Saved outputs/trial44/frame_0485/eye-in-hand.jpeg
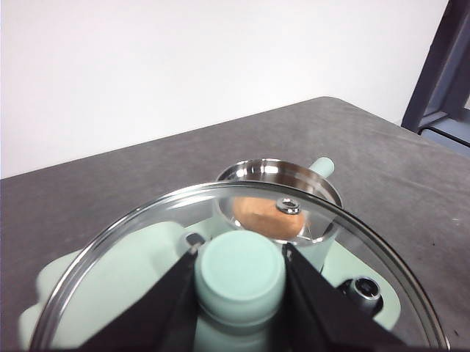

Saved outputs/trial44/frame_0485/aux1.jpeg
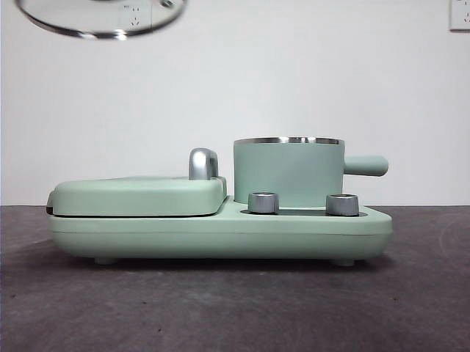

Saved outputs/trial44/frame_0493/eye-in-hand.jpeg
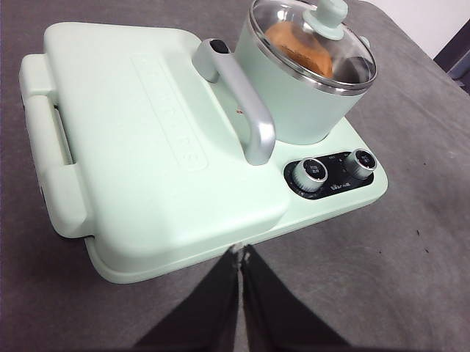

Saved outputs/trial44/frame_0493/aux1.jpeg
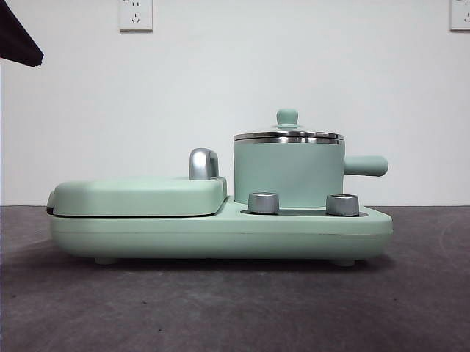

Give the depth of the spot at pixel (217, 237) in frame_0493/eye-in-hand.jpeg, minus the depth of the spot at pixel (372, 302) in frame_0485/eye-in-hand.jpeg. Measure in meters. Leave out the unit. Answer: -0.119
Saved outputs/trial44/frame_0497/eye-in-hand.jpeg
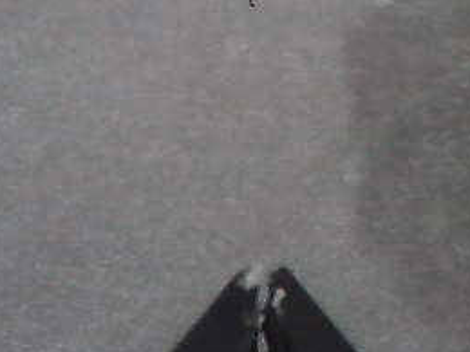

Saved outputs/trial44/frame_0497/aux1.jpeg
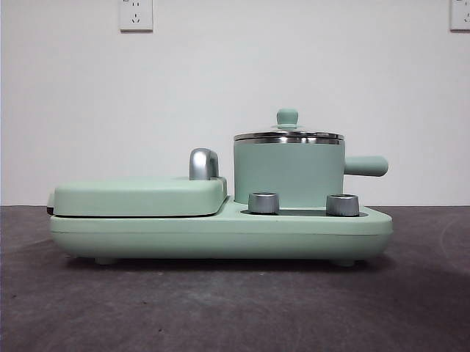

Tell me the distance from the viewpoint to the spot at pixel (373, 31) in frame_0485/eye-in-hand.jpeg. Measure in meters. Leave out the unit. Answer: 1.049
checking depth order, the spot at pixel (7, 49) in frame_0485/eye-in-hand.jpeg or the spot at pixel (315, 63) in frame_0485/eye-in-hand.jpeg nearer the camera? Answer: spot at pixel (7, 49) in frame_0485/eye-in-hand.jpeg
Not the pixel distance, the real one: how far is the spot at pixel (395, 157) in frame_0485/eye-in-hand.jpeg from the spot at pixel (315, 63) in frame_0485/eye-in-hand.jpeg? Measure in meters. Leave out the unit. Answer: 0.358
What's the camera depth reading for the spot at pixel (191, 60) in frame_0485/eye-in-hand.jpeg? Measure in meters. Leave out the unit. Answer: 0.706
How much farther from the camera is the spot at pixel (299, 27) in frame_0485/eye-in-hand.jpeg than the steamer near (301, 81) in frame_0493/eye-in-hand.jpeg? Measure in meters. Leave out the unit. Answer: 0.522
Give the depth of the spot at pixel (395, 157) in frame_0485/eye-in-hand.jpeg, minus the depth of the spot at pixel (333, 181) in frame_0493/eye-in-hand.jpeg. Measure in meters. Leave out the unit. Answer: 0.414
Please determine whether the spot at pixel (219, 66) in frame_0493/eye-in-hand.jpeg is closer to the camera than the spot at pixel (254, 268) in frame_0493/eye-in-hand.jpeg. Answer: No
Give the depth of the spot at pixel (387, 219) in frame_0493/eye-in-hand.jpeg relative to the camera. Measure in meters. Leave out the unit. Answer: 0.459
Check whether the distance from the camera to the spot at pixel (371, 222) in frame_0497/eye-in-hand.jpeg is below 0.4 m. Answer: Yes
